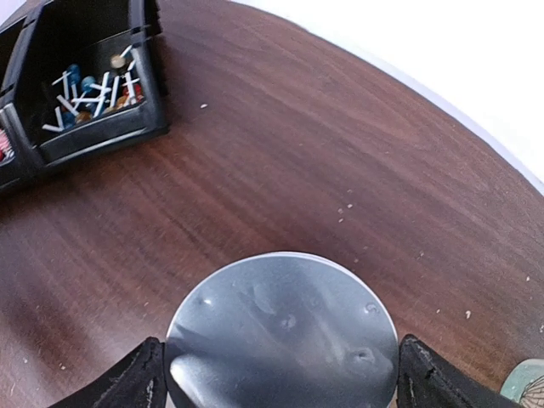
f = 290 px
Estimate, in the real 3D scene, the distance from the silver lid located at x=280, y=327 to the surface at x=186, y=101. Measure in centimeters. 20.6
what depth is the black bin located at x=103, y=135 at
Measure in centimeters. 17.9
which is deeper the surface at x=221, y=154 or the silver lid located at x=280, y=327 surface at x=221, y=154
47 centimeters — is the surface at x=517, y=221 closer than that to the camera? Yes
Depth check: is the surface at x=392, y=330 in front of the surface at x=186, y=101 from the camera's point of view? Yes
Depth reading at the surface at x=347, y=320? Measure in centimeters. 9.0
